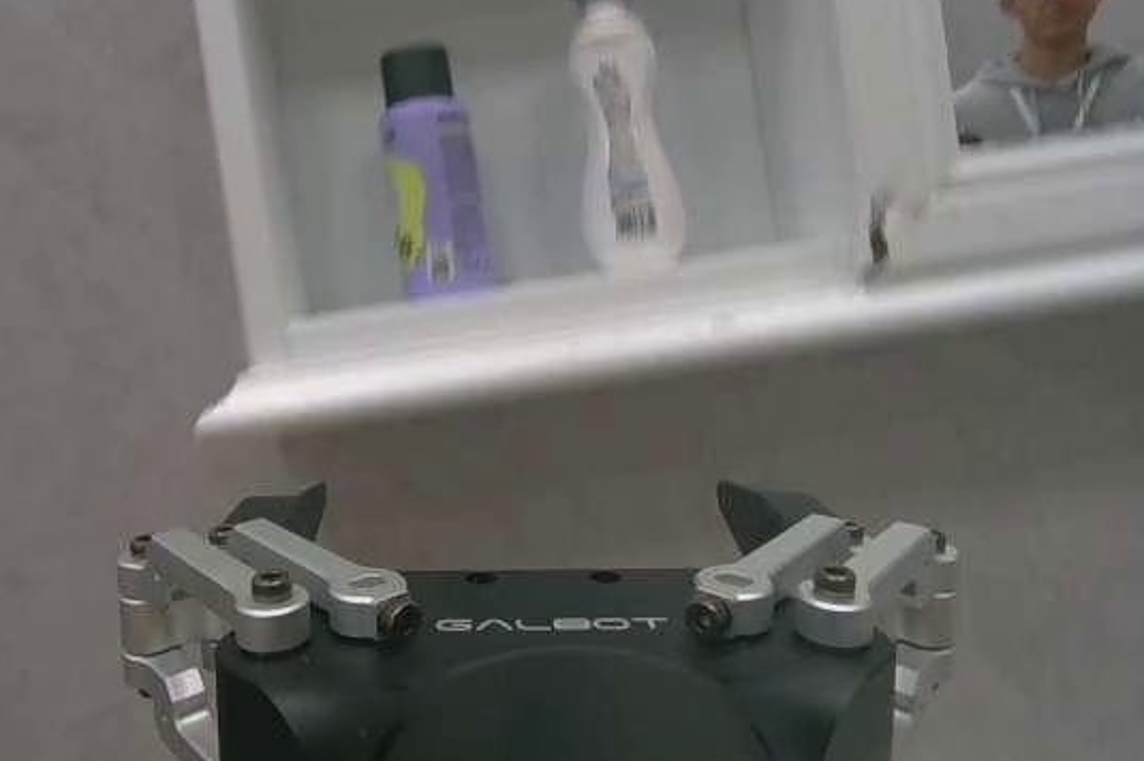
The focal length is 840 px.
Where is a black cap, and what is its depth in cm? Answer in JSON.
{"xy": [418, 69], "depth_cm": 39.8}
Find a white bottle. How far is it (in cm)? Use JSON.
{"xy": [631, 197], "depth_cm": 39.7}
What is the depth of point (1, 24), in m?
0.457
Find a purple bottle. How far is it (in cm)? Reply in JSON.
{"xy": [430, 163], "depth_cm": 39.2}
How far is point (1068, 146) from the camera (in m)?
0.375
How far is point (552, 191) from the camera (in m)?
0.472
